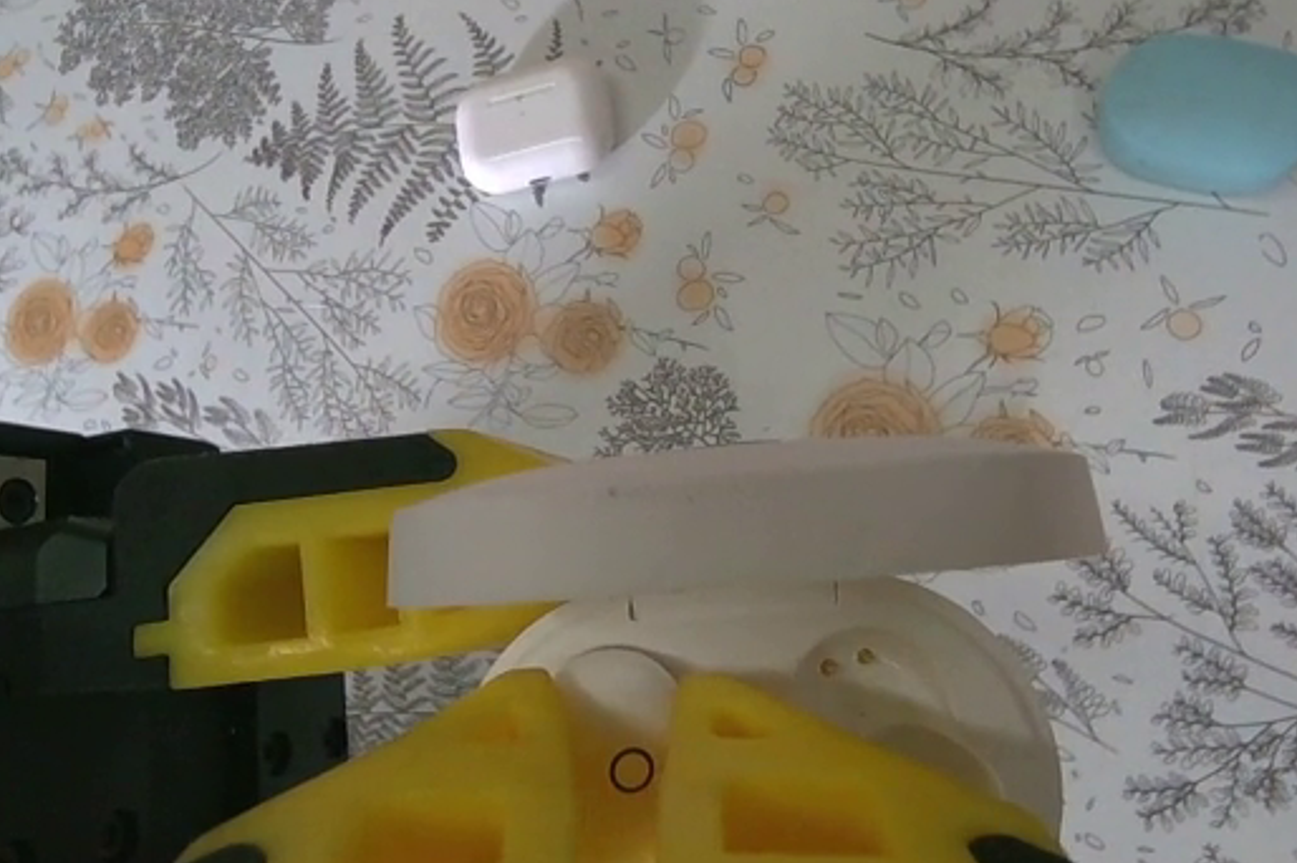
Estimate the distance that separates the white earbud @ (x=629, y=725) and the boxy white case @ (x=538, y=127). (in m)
0.292 meters.
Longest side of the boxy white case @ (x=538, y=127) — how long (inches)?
2.4 inches.
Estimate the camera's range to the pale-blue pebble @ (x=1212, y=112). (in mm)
282 millimeters.
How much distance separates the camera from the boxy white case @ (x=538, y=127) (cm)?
35.6 centimeters.
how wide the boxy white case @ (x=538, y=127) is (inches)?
1.6 inches.
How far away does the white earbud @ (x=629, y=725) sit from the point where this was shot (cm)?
9.0 centimeters.
